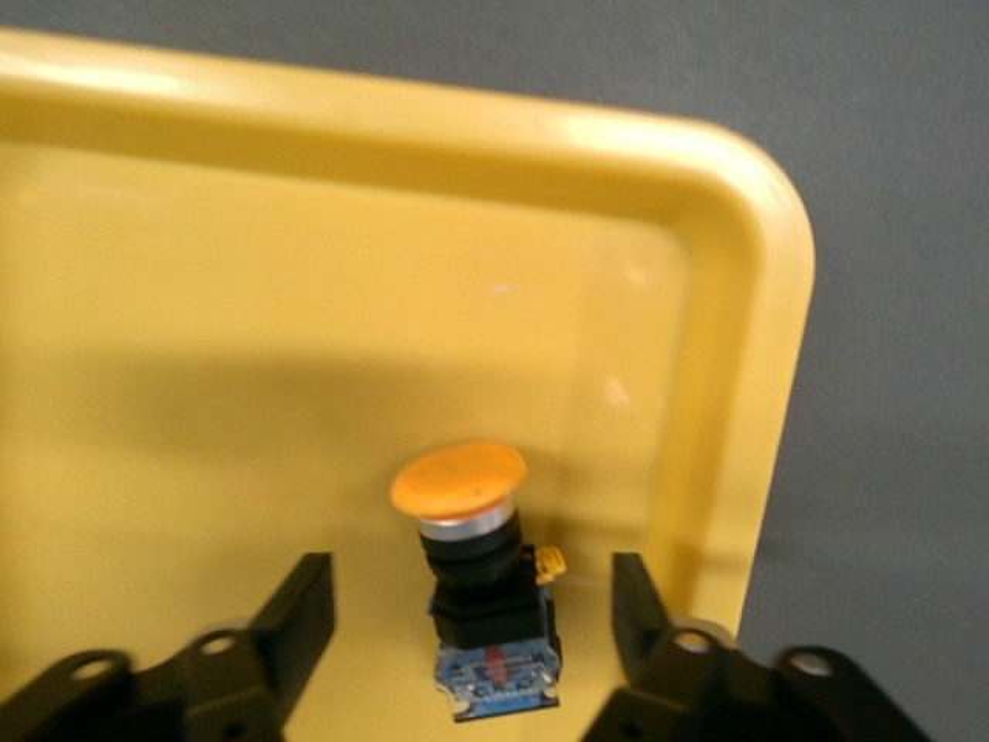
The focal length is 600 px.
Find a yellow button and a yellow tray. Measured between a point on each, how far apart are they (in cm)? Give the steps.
Yellow button: pixel (461, 479), depth ≈ 16.4 cm
Yellow tray: pixel (283, 282), depth ≈ 18.3 cm
Offset across the image ≈ 8.0 cm
Depth offset = 18.3 − 16.4 = 1.9 cm
Straight-line distance = √(offset across the image² + depth offset²) = √(8.0² + 1.9²) = 8.2 cm
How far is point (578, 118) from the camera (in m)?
0.148
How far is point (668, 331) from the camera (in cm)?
18.4
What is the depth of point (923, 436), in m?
0.191
